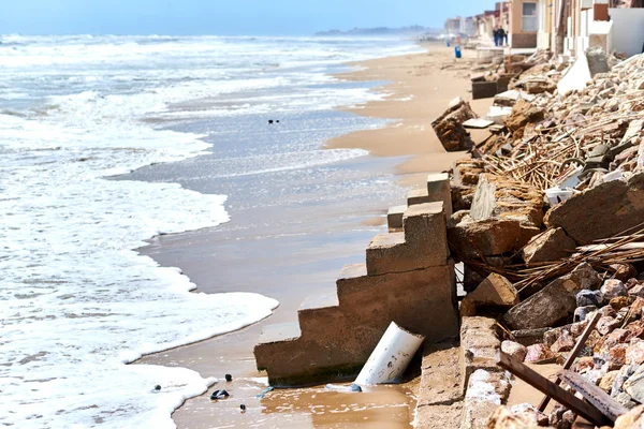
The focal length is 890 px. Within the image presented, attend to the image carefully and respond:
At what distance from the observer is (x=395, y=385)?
6.31m

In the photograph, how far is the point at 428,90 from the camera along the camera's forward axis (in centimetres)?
3106

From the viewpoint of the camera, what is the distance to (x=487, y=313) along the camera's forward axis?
255 inches

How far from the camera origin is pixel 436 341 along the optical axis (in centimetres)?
662

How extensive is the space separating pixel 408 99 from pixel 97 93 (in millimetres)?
13027

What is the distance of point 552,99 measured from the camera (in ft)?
56.5

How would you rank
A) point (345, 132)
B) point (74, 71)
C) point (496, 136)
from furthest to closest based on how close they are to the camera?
1. point (74, 71)
2. point (345, 132)
3. point (496, 136)

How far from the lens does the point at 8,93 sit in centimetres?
3641

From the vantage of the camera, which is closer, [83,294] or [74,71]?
[83,294]

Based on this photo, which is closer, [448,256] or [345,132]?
[448,256]

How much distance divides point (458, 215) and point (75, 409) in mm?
3972

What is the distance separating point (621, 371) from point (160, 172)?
12681mm

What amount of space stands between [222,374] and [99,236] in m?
5.01

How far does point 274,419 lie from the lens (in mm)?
5941

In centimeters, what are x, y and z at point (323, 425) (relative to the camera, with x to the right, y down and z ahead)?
(1, 135, 573)

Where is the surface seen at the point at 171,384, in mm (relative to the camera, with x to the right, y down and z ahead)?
(-1140, 1286, 6738)

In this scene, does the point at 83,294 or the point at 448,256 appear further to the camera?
the point at 83,294

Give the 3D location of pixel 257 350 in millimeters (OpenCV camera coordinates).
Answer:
(-481, 1005, 6598)

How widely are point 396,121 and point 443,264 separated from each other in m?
15.4

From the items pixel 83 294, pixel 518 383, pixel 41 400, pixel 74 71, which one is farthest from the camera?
pixel 74 71

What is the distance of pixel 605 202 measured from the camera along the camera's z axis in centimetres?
674

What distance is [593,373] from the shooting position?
193 inches

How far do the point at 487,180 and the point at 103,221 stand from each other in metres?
6.00
